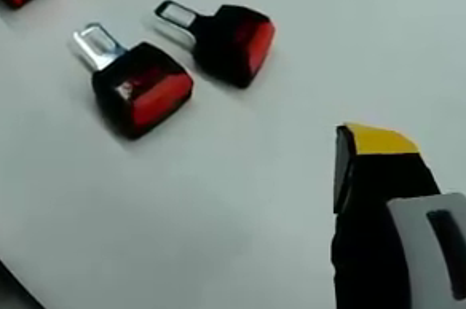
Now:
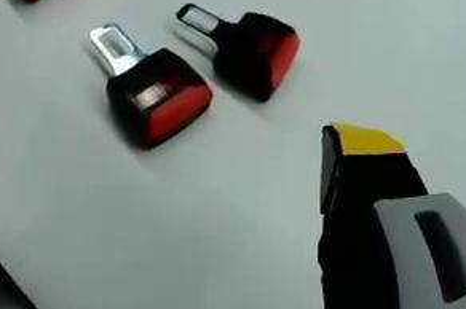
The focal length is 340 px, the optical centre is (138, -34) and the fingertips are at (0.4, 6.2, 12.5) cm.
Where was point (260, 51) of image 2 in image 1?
[237, 41]
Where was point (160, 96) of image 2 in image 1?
[143, 88]
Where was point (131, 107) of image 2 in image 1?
[116, 99]
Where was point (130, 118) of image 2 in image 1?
[115, 110]
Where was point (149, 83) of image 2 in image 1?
[132, 76]
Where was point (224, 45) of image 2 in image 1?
[202, 37]
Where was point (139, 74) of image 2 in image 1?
[121, 67]
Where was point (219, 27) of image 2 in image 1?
[196, 21]
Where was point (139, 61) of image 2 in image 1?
[121, 55]
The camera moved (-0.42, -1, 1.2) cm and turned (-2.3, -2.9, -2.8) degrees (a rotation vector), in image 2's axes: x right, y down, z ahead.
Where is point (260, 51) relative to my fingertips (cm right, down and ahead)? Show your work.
Same point in image 1: (237, 41)
Lens distortion: too large to triangulate
Depth by eye: about 20.1 cm
Right of the camera: about 7.8 cm
Down from the camera: about 5.4 cm
From the fingertips = (right, down, depth) - fingertips = (7.8, 5.4, 20.1) - (0.4, 6.2, 12.5) = (7.4, -0.8, 7.6) cm
Is that point where the fingertips would close? no
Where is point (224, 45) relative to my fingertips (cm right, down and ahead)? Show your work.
Same point in image 1: (202, 37)
Lens distortion: small
Without the rotation = (202, 37) rotated by (2.3, 2.9, 2.8) degrees = (216, 27)
Parallax in y = 27 - 45 = -18 px
Pixels from centre = 27 - (-34) = 61 px
Depth = (focal length * move down - pixels from centre * move ahead) / parallax = (340 * (-1) - 61 * 1.2) / (-18) = (-340 - 73.2) / (-18) = -413.2 / (-18) = 23.0 cm
Right of the camera: about 6.0 cm
Down from the camera: about 5.6 cm
From the fingertips = (right, down, depth) - fingertips = (6.0, 5.6, 23.0) - (0.4, 6.2, 12.5) = (5.6, -0.6, 10.5) cm
Is that point where the fingertips would close? no
